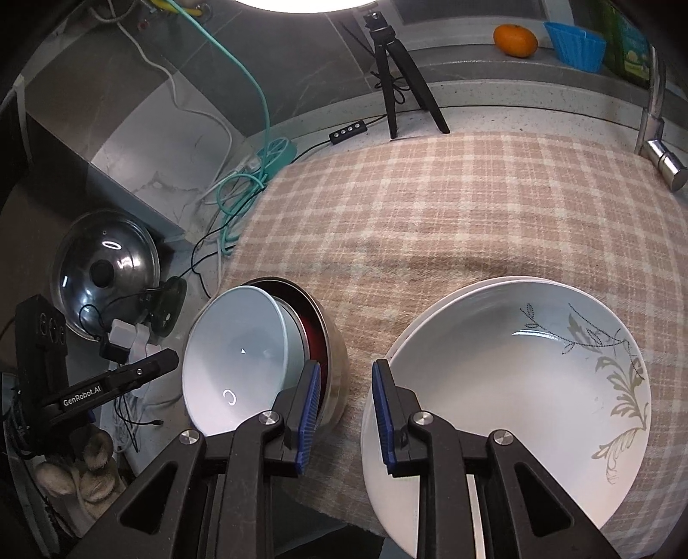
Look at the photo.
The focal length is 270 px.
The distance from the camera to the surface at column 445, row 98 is 32.9 centimetres.
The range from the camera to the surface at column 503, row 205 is 20.6 centimetres.
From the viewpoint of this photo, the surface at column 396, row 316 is 21.8 centimetres away.
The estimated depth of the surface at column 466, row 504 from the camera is 4.3 centimetres.
